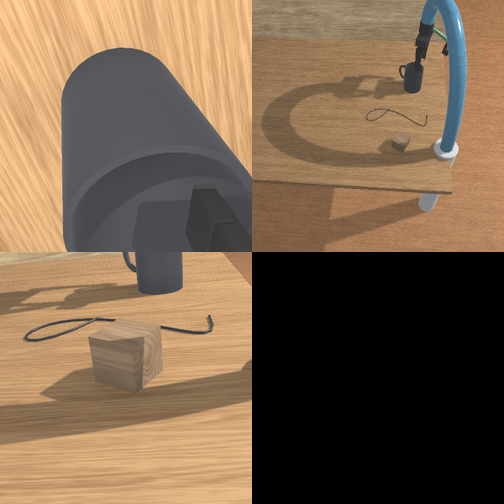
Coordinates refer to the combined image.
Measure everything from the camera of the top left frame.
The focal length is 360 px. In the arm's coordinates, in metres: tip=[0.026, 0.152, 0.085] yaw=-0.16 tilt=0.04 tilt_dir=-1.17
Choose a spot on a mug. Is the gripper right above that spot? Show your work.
Mug: at (148, 190)
Going straight down, the gripper lands at: (76, 88)
Offset right in the image ~ 0.041 m
Offset up in the image ~ -0.048 m
Image right, in the arm's axes = (cos(yaw), sin(yaw)) = (cos(-0.16), sin(-0.16)) = (0.987, -0.159)
Image up, in the arm's axes = (-sin(yaw), cos(yaw)) = (0.159, 0.987)
Move = offset right * image right + offset up * image up = 0.041 * (0.987, -0.159) + (-0.048) * (0.159, 0.987) = (0.033, -0.054) m
Target = tip + move = (0.026, 0.152) + (0.033, -0.054) = (0.059, 0.098) m
Length of the move = sqrt(0.033**2 + (-0.054)**2) = 0.063 m
Lined up (within 0.02 m)? 0.063 >= 0.02, so no
